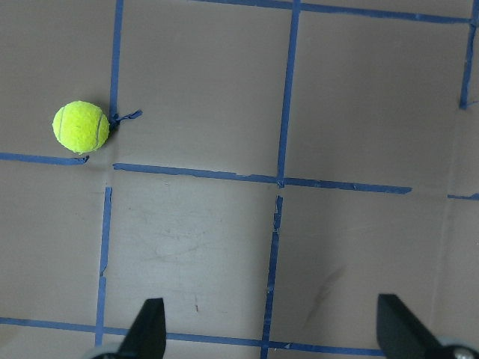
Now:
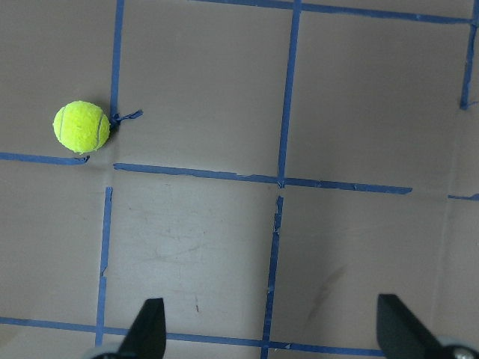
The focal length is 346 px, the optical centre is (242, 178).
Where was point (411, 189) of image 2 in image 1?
[410, 189]
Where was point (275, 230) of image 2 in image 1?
[275, 230]
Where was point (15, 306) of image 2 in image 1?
[14, 306]
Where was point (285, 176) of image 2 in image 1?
[285, 175]
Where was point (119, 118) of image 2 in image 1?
[118, 118]
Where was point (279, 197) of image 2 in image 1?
[278, 197]
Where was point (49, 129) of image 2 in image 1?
[49, 129]
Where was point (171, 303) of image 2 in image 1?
[171, 303]
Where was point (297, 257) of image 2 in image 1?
[297, 257]
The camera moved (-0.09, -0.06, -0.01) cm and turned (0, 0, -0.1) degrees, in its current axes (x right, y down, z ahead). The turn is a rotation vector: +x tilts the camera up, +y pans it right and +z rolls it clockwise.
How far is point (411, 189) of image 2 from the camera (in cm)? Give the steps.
Match in image 1: (410, 189)
Lens distortion: small
Without the rotation = (410, 189) rotated by (0, 0, 0.1) degrees = (410, 189)
Disparity in x = 410 - 411 = -1 px, too small to triangulate
Depth by eye ≈ 48.7 cm
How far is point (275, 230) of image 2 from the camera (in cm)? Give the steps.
Match in image 1: (275, 230)
Lens distortion: small
Without the rotation = (275, 230) rotated by (0, 0, 0.1) degrees = (275, 230)
Disparity in x = 275 - 275 = 0 px, too small to triangulate
Depth by eye ≈ 49.1 cm
